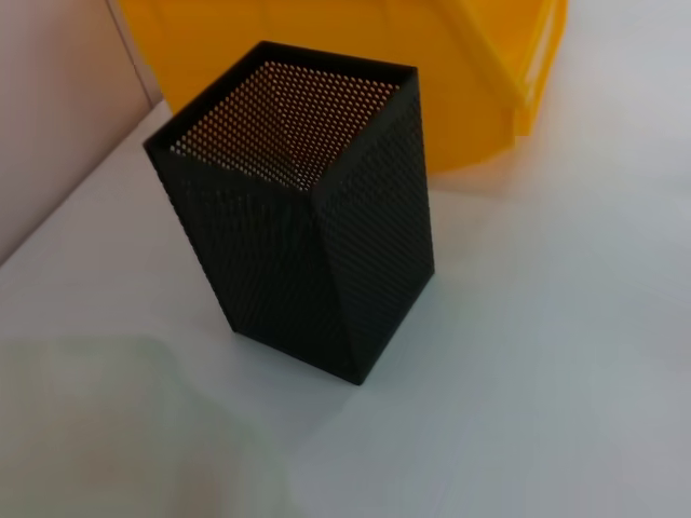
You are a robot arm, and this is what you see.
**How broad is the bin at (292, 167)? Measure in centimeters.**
Maybe 9.8 cm.

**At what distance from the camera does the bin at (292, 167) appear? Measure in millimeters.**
Roughly 298 mm.

